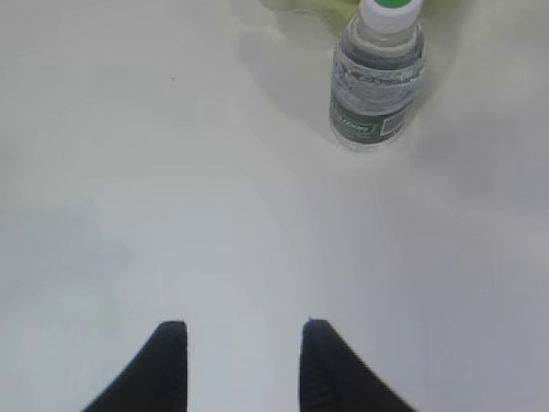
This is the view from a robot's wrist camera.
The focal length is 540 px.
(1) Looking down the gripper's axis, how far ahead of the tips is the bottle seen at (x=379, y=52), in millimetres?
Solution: 226
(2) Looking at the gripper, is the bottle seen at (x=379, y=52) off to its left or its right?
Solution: right
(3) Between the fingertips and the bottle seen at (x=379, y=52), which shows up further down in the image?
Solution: the fingertips
